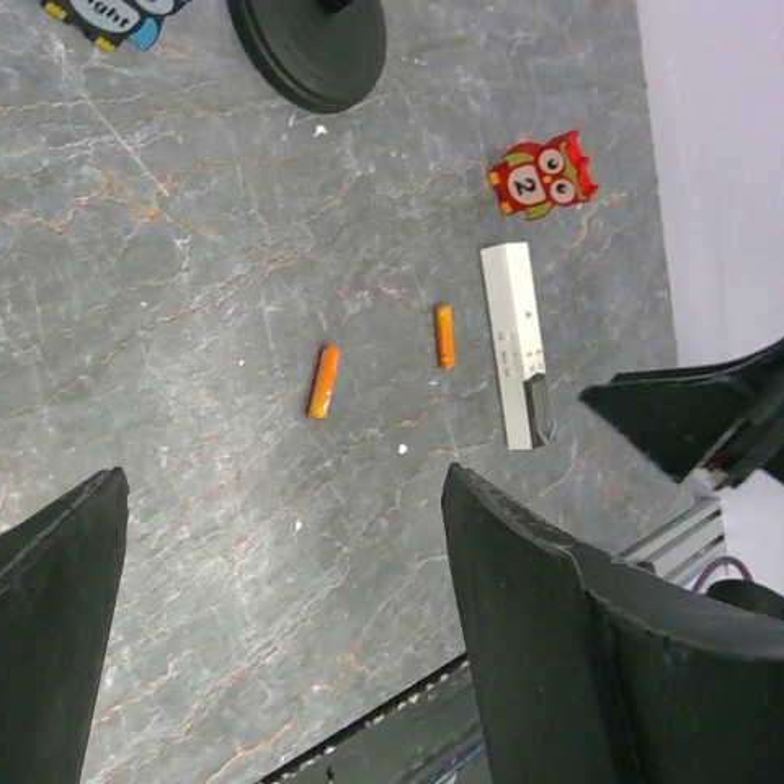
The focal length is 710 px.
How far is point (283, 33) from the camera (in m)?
0.39
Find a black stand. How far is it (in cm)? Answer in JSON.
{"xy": [311, 40], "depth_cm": 39.7}
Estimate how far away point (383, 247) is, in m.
0.45
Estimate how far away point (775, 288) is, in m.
0.73
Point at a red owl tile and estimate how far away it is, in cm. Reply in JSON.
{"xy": [541, 175], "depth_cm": 50.9}
